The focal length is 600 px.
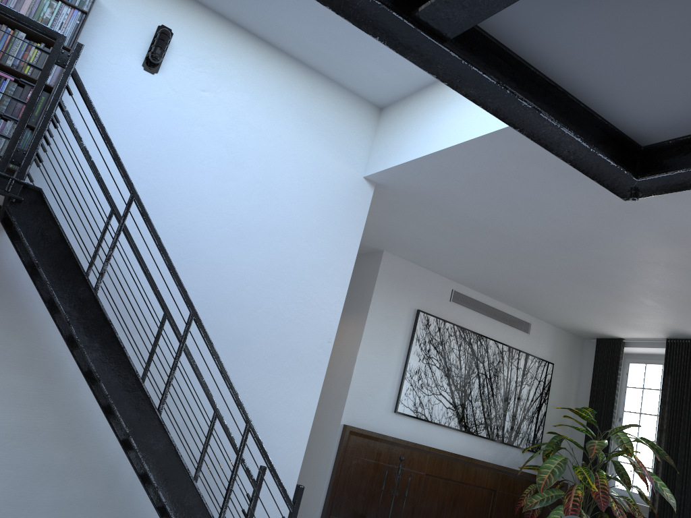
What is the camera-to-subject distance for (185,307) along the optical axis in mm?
4336

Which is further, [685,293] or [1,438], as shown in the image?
[685,293]

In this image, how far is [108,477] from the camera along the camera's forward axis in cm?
394

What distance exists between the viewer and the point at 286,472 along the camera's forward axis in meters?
4.61

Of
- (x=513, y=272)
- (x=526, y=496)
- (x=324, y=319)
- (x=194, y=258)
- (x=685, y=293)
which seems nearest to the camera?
(x=194, y=258)

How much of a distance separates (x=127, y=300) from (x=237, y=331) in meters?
0.85

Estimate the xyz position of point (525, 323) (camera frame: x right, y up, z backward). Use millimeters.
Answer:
(2589, -1273, -8607)

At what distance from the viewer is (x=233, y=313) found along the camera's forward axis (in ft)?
14.8

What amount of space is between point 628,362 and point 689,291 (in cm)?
315

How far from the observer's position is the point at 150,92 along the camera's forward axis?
14.4ft

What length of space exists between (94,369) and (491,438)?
19.8 feet

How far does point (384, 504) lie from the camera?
6.88 meters

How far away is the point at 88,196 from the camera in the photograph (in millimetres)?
4069

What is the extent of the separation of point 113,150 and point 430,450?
5.50 meters

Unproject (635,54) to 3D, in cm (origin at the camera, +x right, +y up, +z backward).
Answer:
(48, 30, -99)

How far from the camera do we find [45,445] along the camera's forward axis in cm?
377

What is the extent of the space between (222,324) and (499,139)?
7.86ft

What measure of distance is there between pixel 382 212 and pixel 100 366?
3.43m

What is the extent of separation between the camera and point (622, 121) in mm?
1176

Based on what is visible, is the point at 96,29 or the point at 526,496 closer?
the point at 96,29

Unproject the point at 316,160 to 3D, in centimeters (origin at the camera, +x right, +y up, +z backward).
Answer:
(-25, 63, -506)

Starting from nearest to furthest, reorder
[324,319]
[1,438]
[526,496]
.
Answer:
1. [1,438]
2. [324,319]
3. [526,496]

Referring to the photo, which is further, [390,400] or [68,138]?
[390,400]
